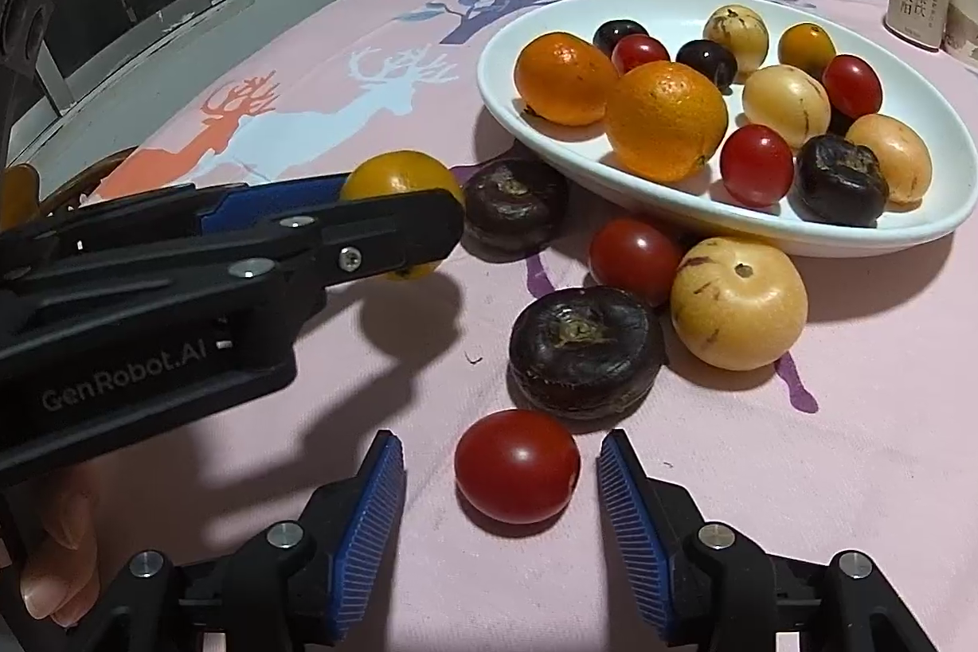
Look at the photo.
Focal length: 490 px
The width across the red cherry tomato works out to 3.0 centimetres.
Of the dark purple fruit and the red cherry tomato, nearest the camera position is the red cherry tomato.
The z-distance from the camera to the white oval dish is 11.4 centimetres.
